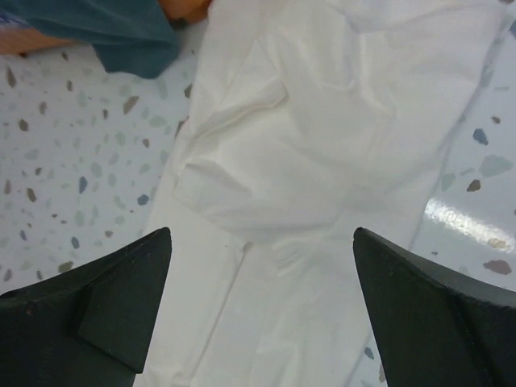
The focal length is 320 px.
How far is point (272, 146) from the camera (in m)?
0.320
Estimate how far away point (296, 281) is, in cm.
31.8
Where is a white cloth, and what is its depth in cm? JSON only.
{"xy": [328, 102], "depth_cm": 30.4}
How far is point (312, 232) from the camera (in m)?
0.312
